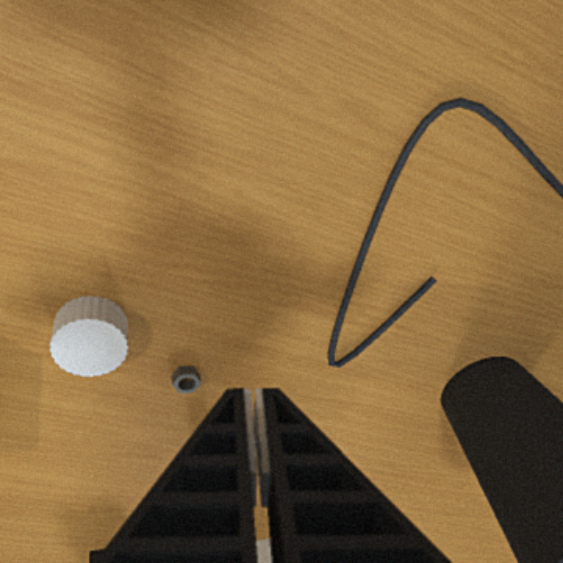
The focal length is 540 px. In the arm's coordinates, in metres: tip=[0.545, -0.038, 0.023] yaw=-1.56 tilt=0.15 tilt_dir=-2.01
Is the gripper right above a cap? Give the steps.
Cap: at (89, 337)
Where the gripper would land: (203, 214)
Offset right in the picture ≈ -0.053 m
Offset up in the picture ≈ -0.046 m
Picture right, in the arm's axes = (cos(yaw), sin(yaw)) = (cos(-1.56), sin(-1.56)) = (0.011, -1.000)
Picture up, in the arm's axes = (-sin(yaw), cos(yaw)) = (1.000, 0.011)
Move = offset right * picture right + offset up * picture up = -0.053 * (0.011, -1.000) + (-0.046) * (1.000, 0.011) = (-0.047, 0.052) m
Goal = tip + move = (0.545, -0.038) + (-0.047, 0.052) = (0.498, 0.014) m
Length of the move = sqrt((-0.047)^2 + 0.052^2) = 0.070 m
Lined up (within 0.02 m)? 0.070 >= 0.02, so no
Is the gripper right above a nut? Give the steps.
Nut: at (188, 383)
Where the gripper would land: (203, 214)
Offset right in the picture ≈ -0.010 m
Offset up in the picture ≈ -0.096 m
Picture right, in the arm's axes = (cos(yaw), sin(yaw)) = (cos(-1.56), sin(-1.56)) = (0.011, -1.000)
Picture up, in the arm's axes = (-sin(yaw), cos(yaw)) = (1.000, 0.011)
Move = offset right * picture right + offset up * picture up = -0.010 * (0.011, -1.000) + (-0.096) * (1.000, 0.011) = (-0.096, 0.009) m
Goal = tip + move = (0.545, -0.038) + (-0.096, 0.009) = (0.449, -0.029) m
Length of the move = sqrt((-0.096)^2 + 0.009^2) = 0.096 m
Lined up (within 0.02 m)? 0.096 >= 0.02, so no
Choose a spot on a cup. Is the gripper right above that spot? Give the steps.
Cup: at (557, 476)
Where the gripper would land: (203, 214)
Offset right in the picture ≈ 0.146 m
Offset up in the picture ≈ -0.100 m
Picture right, in the arm's axes = (cos(yaw), sin(yaw)) = (cos(-1.56), sin(-1.56)) = (0.011, -1.000)
Picture up, in the arm's axes = (-sin(yaw), cos(yaw)) = (1.000, 0.011)
Move = offset right * picture right + offset up * picture up = 0.146 * (0.011, -1.000) + (-0.100) * (1.000, 0.011) = (-0.098, -0.147) m
Goal = tip + move = (0.545, -0.038) + (-0.098, -0.147) = (0.447, -0.185) m
Length of the move = sqrt((-0.098)^2 + (-0.147)^2) = 0.177 m
Lined up (within 0.02 m)? 0.177 >= 0.02, so no
